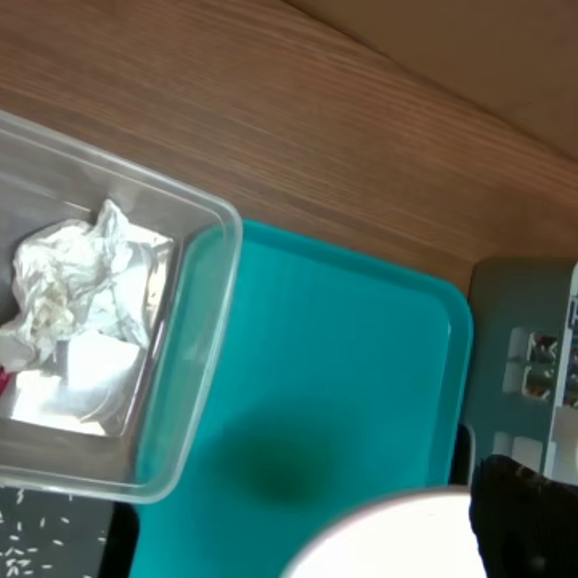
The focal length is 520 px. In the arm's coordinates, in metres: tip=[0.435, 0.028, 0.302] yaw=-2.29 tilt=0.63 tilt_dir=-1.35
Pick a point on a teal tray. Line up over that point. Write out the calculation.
Teal tray: pixel (328, 426)
Going straight down, the gripper lands at: (59, 353)
Offset right in the picture ≈ 0.231 m
Offset up in the picture ≈ -0.071 m
Picture right, in the arm's axes = (cos(yaw), sin(yaw)) = (cos(-2.29), sin(-2.29)) = (-0.659, -0.752)
Picture up, in the arm's axes = (-sin(yaw), cos(yaw)) = (0.752, -0.659)
Move = offset right × picture right + offset up × picture up = 0.231 × (-0.659, -0.752) + (-0.071) × (0.752, -0.659) = (-0.206, -0.127) m
Goal = tip + move = (0.435, 0.028) + (-0.206, -0.127) = (0.229, -0.099) m
Distance to move = √((-0.206)² + (-0.127)²) = 0.242 m
Lined up to begin with (within 0.02 m)? 0.242 ≥ 0.02, so no
